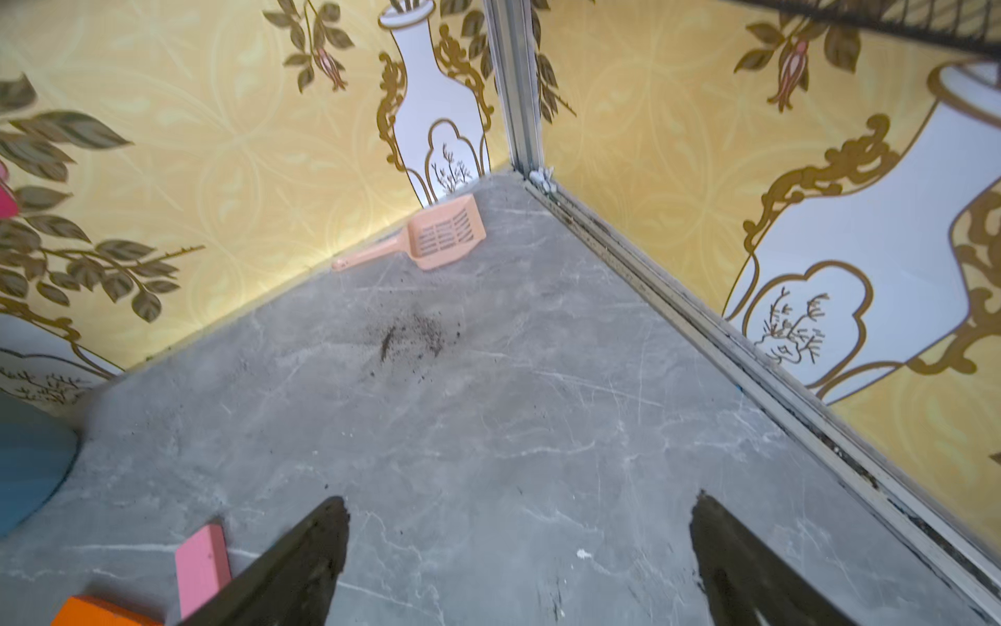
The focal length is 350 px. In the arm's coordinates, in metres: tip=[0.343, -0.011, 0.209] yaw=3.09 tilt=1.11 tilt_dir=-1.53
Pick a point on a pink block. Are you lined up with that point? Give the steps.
Pink block: pixel (199, 557)
Spot straight below the gripper: (563, 566)
Offset right in the image ≈ -0.299 m
Offset up in the image ≈ 0.003 m
Image right, in the arm's axes = (cos(yaw), sin(yaw)) = (cos(3.09), sin(3.09)) = (-0.999, 0.052)
Image up, in the arm's axes = (-sin(yaw), cos(yaw)) = (-0.052, -0.999)
Move = offset right × image right + offset up × image up = -0.299 × (-0.999, 0.052) + 0.003 × (-0.052, -0.999) = (0.299, -0.019) m
New position = tip + move = (0.343, -0.011) + (0.299, -0.019) = (0.642, -0.030) m
Distance to move = √(0.299² + (-0.019)²) = 0.300 m
Lined up (within 0.02 m)? 0.300 ≥ 0.02, so no
